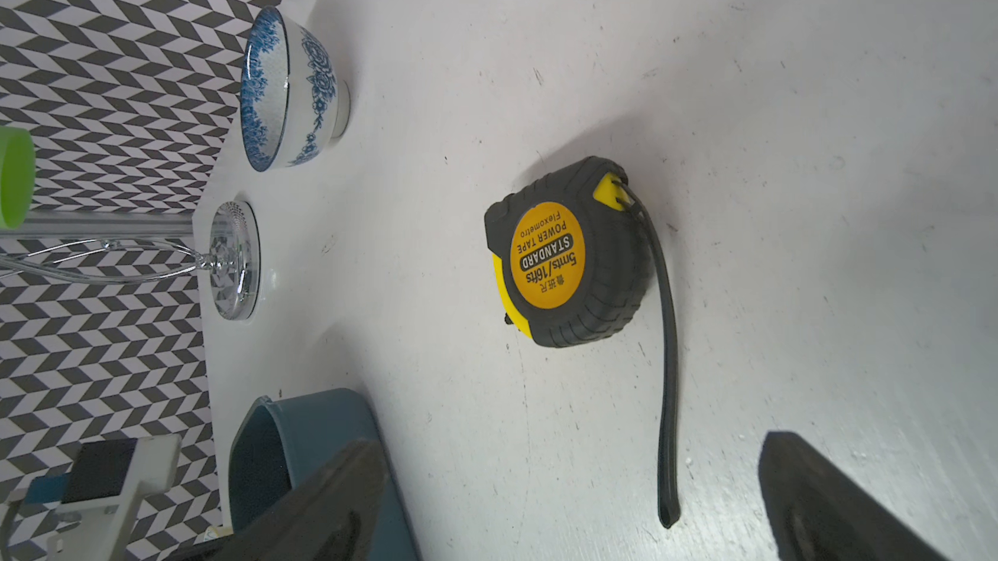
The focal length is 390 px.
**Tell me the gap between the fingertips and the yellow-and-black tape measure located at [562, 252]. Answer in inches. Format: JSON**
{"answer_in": 2.9}

